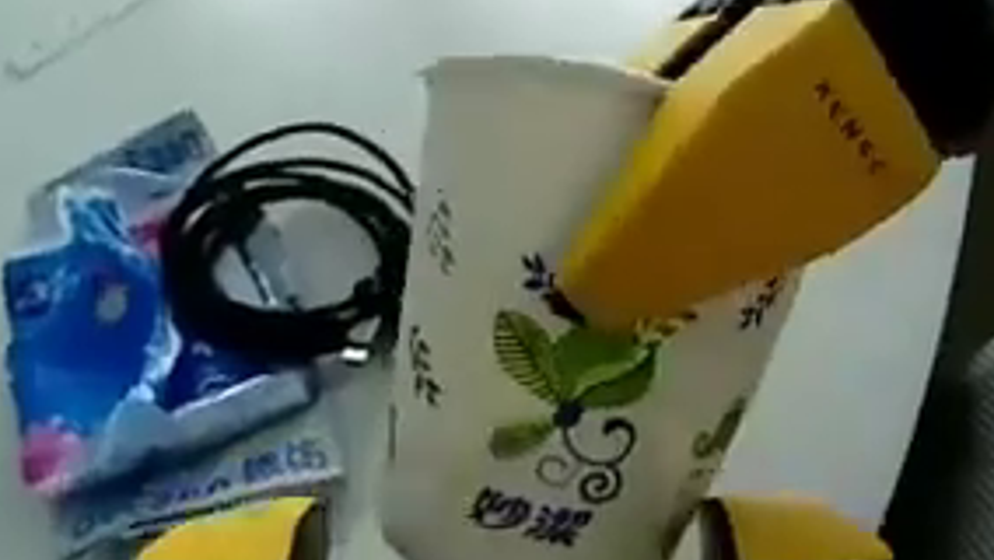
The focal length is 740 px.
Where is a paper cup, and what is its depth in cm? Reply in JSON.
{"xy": [558, 449], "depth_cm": 9.4}
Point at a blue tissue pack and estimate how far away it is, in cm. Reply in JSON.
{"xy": [78, 362], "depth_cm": 23.2}
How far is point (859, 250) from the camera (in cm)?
26.7
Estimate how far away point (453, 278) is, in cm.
9.8
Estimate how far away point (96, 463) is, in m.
0.19
